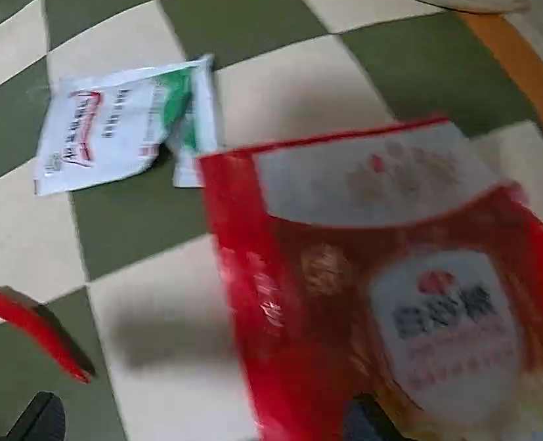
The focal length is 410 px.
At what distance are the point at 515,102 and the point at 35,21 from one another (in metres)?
0.333

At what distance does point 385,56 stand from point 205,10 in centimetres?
11.4

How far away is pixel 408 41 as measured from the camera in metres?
0.218

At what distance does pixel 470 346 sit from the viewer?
154 millimetres

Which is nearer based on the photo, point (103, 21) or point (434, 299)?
point (434, 299)

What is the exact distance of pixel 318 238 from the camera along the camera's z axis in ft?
0.568

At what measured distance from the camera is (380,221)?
0.175 m

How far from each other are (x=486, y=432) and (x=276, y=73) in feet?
0.664

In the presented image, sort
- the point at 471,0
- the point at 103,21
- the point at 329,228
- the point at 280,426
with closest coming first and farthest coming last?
1. the point at 280,426
2. the point at 329,228
3. the point at 471,0
4. the point at 103,21

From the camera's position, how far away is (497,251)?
0.168 meters

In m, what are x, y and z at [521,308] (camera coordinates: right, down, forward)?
(0.115, 0.033, 0.158)

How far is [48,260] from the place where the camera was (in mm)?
188

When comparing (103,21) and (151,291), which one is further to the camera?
(103,21)

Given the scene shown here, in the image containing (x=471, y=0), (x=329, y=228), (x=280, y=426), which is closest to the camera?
(x=280, y=426)

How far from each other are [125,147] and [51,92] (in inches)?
3.20

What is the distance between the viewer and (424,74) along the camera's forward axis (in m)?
0.209

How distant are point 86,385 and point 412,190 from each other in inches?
6.88

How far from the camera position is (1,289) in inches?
7.22

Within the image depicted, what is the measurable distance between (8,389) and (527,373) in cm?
25.2

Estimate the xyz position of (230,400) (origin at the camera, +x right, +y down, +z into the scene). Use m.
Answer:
(-0.016, 0.075, 0.160)

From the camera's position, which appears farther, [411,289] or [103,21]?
[103,21]

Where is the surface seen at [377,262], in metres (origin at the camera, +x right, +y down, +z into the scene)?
(0.045, 0.016, 0.169)

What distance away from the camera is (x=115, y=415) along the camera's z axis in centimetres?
15.9
